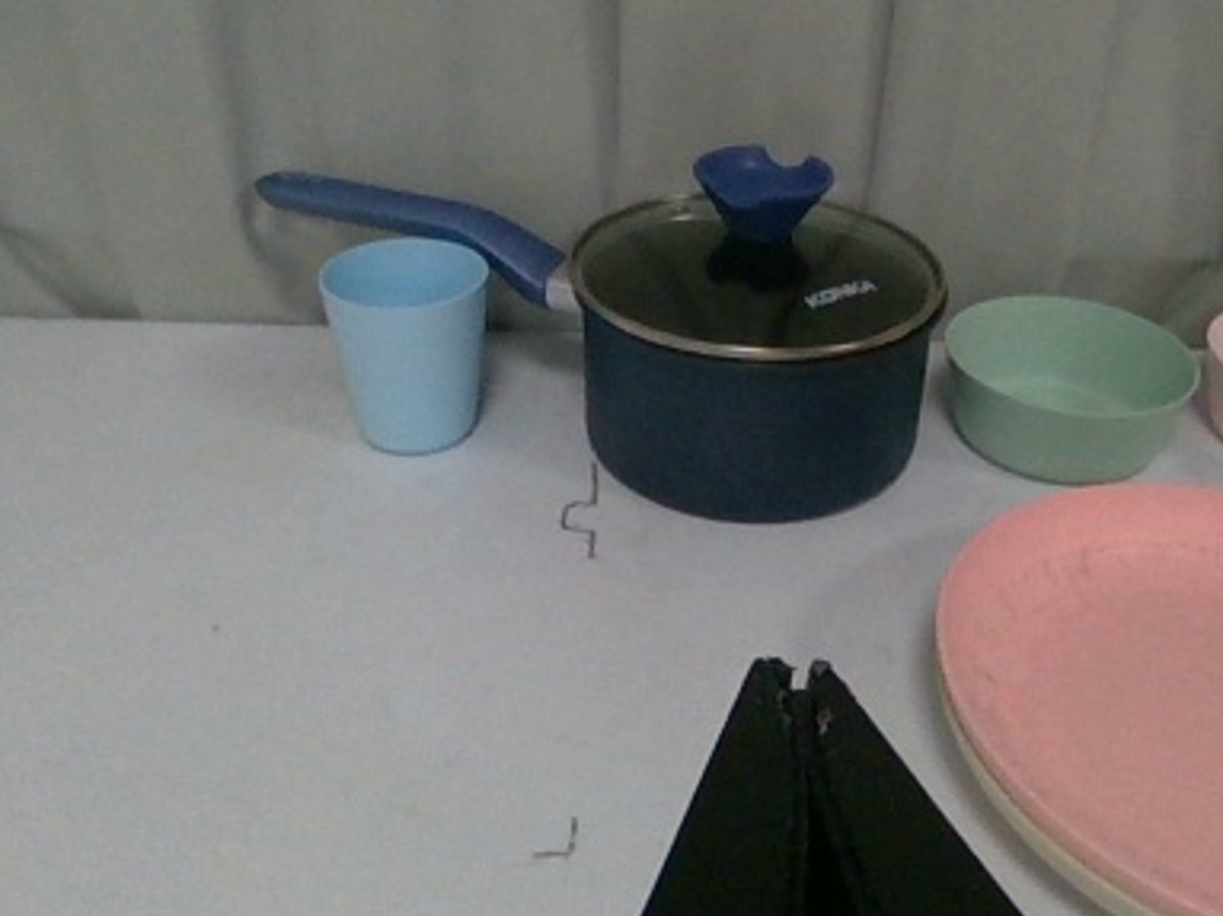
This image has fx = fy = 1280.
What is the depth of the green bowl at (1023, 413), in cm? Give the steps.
Actual span ≈ 11.4 cm
Edges: (953, 390), (1192, 390)
Apparent span = 1192 - 953 = 239 px
Distance from the camera = focal length · actual span / apparent span = 1280 · 11.4 / 239 = 61.1 cm
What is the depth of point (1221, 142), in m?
0.631
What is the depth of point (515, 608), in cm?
51.1
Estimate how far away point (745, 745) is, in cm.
8.7
